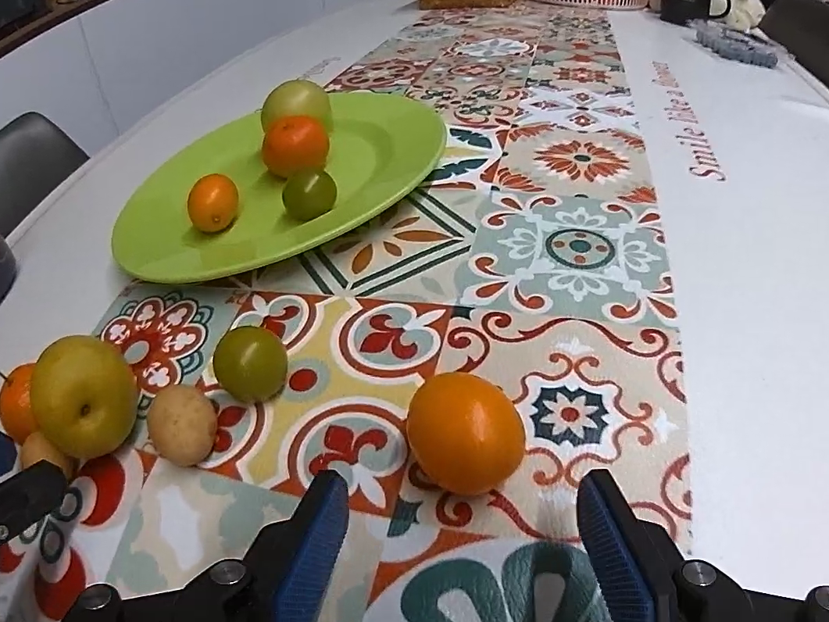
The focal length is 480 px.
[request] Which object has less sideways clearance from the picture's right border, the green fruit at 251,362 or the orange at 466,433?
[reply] the orange
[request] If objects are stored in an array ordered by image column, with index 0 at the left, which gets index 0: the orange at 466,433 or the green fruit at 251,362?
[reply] the green fruit
